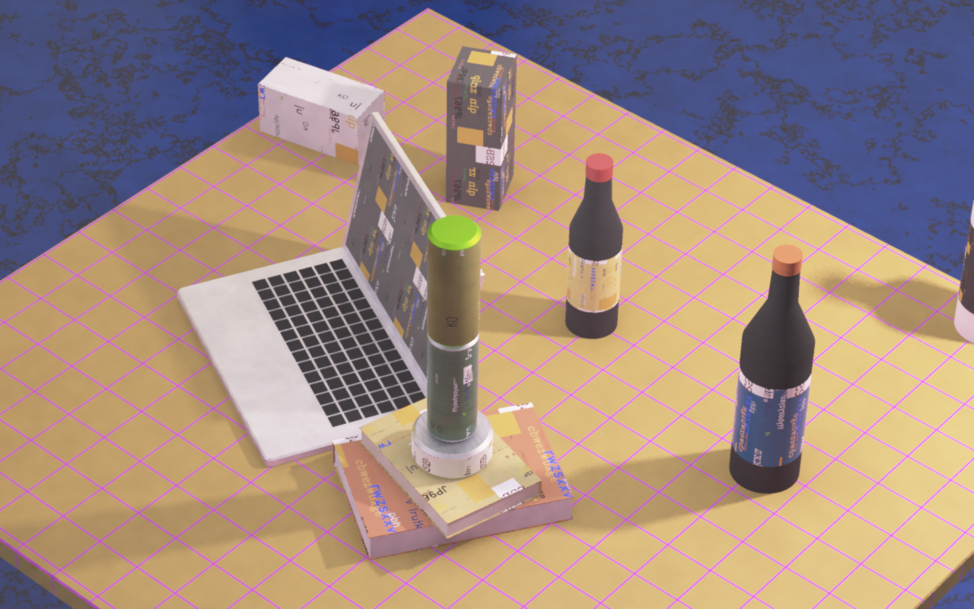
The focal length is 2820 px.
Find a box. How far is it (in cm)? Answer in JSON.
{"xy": [318, 109], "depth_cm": 341.1}
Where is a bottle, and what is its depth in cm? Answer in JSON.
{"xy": [594, 256], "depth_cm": 312.0}
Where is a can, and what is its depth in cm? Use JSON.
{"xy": [453, 280], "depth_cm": 278.4}
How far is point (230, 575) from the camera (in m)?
2.909
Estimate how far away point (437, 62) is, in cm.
360.1
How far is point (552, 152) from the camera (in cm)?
346.1
